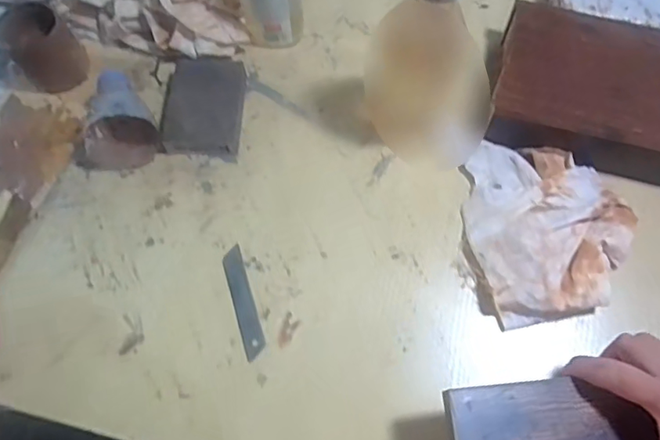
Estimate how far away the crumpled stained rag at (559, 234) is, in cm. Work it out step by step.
Edges: (545, 147), (545, 322)
Actual size ≈ 16.2 cm
Apparent size = 322 − 147 = 175 px
Focal length ≈ 530 px
Distance from the camera = focal length × actual size ÷ apparent size = 530 × 16.2 ÷ 175 = 49.1 cm
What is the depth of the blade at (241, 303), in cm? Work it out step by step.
Edges: (230, 250), (257, 356)
Actual size ≈ 9.6 cm
Apparent size = √((257 − 230)² + (356 − 250)²) = 109 px
Distance from the camera = focal length × actual size ÷ apparent size = 530 × 9.6 ÷ 109 = 46.7 cm
